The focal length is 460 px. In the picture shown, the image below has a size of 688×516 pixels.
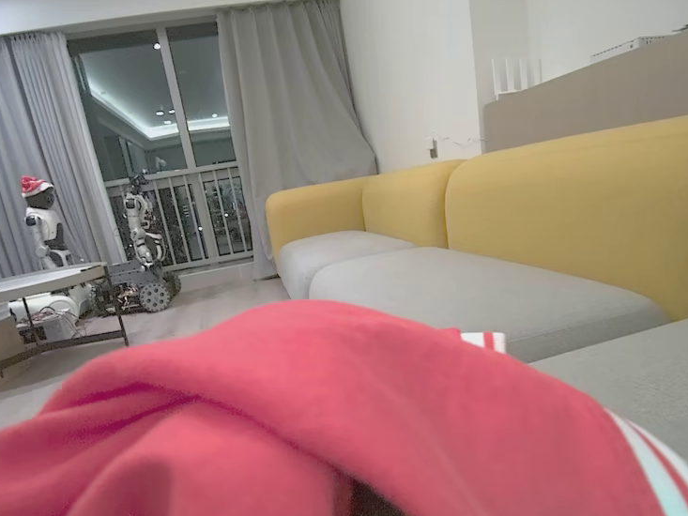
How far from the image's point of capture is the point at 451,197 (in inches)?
73.40

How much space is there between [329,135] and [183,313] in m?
1.735

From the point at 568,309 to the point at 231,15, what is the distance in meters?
3.585

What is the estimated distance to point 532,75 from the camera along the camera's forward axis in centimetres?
214.3

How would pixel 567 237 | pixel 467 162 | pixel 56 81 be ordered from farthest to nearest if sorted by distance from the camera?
pixel 56 81 > pixel 467 162 > pixel 567 237

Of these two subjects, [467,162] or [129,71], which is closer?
[467,162]

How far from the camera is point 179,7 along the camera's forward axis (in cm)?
359.1

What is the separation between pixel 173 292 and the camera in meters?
3.428

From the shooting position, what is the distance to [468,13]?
6.921ft

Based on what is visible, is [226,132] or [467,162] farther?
[226,132]

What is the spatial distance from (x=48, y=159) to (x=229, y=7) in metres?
1.782

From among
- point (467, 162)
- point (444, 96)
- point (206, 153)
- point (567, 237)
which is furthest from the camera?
point (206, 153)

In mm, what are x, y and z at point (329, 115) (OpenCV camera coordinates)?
(-109, -1095, 3667)

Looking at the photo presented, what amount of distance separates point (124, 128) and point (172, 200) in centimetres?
69.9

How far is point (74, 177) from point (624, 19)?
11.439 ft

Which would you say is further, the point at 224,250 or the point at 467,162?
the point at 224,250

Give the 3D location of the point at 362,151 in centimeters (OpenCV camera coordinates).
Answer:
(14.4, -81.3, 364.2)

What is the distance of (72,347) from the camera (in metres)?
2.501

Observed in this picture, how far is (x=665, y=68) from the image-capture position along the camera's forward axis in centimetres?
120.0

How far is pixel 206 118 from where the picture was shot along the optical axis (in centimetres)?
394.9

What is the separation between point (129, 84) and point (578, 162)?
12.358 feet

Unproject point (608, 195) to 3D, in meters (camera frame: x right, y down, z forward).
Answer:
(0.585, -0.137, 1.053)

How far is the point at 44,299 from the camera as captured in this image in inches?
112.81
